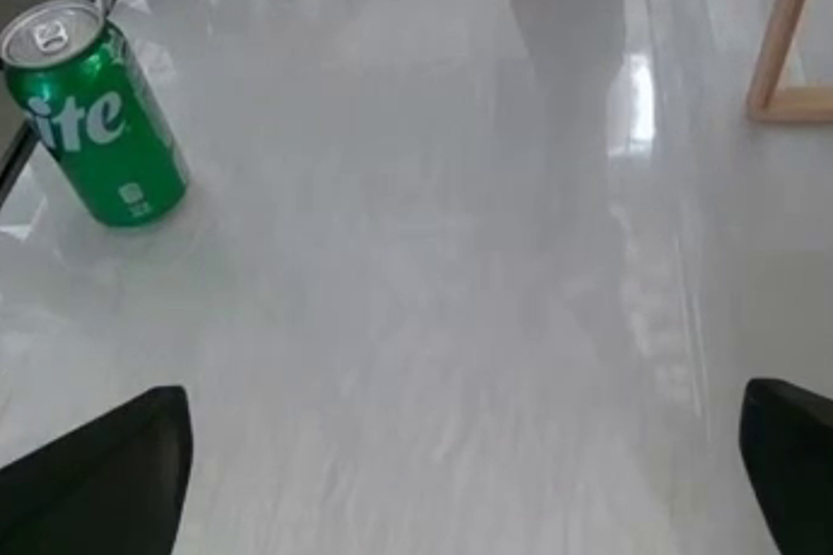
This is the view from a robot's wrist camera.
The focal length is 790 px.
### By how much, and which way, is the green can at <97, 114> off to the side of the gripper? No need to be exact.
left 16 cm

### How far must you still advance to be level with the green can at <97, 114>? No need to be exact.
approx. 33 cm

